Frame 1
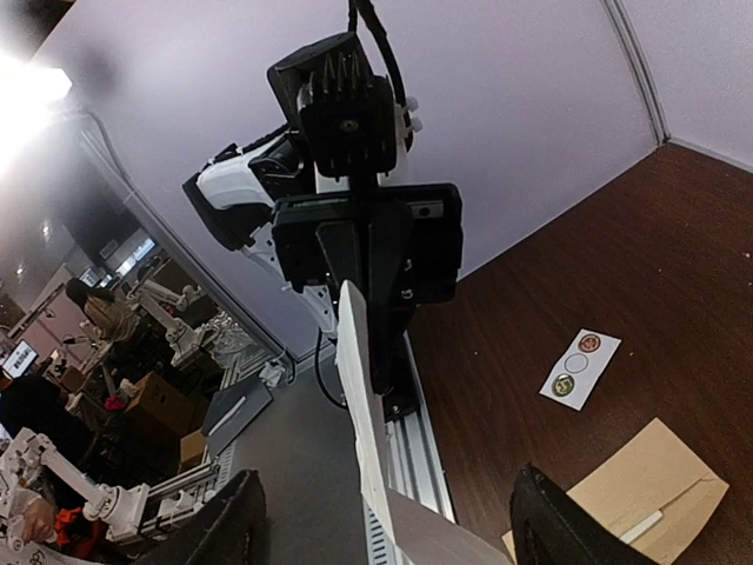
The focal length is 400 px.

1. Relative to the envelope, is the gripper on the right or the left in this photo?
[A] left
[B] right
[A] left
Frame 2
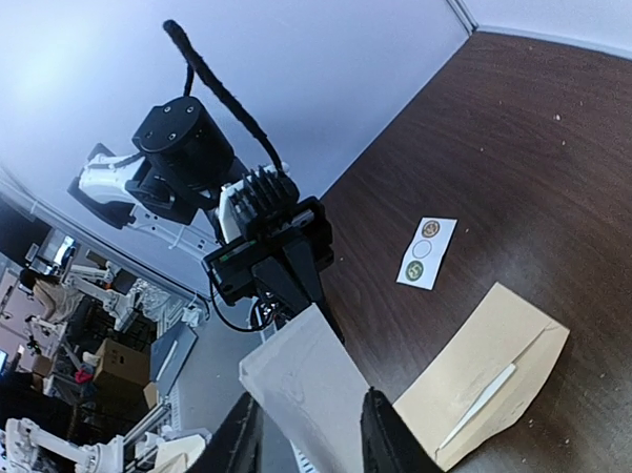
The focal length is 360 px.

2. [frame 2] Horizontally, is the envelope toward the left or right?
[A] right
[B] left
[A] right
